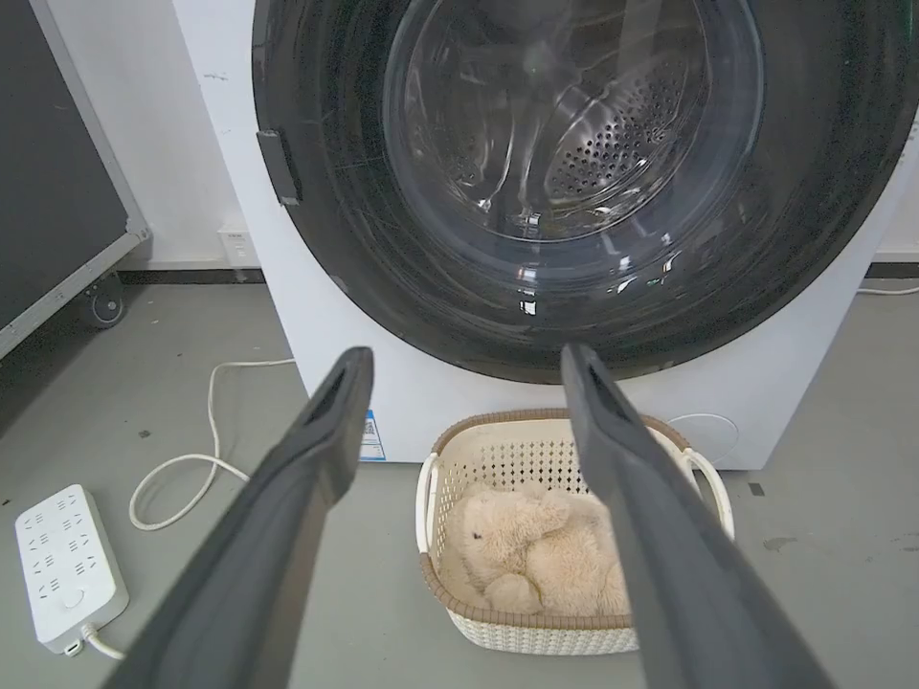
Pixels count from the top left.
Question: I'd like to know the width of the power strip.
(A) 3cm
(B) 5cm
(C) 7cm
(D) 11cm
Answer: (D) 11cm

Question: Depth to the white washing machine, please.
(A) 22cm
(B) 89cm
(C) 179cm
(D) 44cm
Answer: (D) 44cm

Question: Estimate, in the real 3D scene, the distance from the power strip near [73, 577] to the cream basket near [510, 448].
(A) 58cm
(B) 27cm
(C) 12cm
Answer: (A) 58cm

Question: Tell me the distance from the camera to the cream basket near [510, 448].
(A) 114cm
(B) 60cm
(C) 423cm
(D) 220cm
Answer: (B) 60cm

